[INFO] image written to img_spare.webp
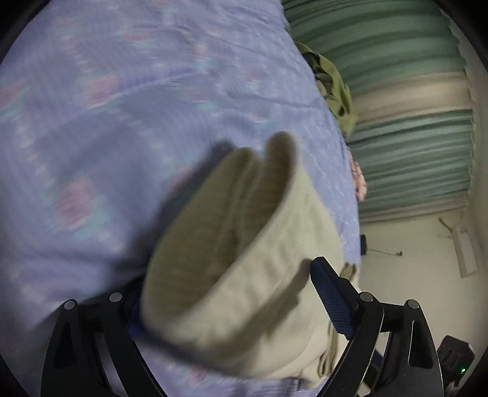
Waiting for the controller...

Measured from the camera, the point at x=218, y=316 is 6.7 cm away.
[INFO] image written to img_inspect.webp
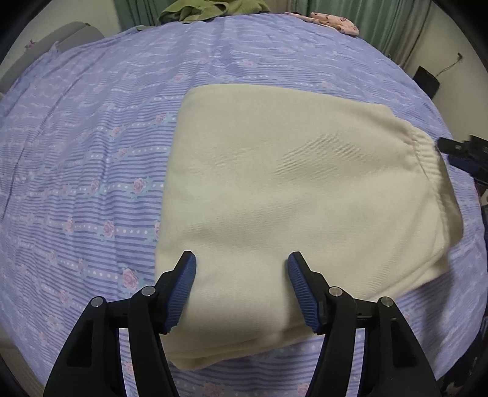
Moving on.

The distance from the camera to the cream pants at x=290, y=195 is 13.0 cm.
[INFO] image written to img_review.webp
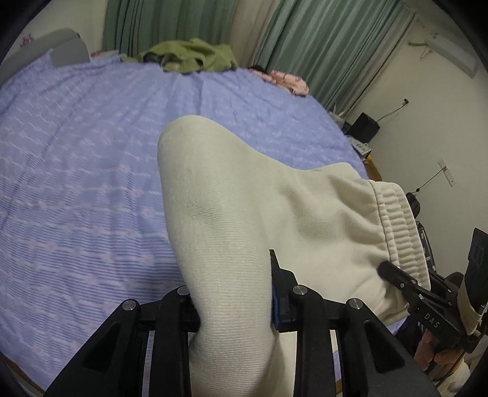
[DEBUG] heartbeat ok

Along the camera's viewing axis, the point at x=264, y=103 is 80.1 cm out.
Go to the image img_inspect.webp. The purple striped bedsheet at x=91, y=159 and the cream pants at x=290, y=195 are 25.8 cm apart.
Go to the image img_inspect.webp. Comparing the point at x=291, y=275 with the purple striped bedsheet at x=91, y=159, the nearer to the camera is the point at x=291, y=275.
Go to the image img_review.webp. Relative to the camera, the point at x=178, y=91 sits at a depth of 62.3 cm.
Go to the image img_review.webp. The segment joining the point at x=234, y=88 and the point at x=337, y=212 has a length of 86.1 cm.
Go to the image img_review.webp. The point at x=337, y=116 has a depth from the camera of 204.6 cm.
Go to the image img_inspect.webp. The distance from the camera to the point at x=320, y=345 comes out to 11.9 cm.
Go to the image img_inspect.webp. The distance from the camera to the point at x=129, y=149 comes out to 19.1 cm.
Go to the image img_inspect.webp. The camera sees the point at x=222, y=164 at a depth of 13.8 cm.
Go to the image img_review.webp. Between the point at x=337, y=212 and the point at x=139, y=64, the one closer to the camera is the point at x=337, y=212.
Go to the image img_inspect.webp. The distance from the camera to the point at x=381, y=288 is 11.1 cm.
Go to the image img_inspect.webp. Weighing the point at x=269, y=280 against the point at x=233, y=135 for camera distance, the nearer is the point at x=269, y=280.
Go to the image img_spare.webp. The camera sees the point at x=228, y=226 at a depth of 9.7 cm.
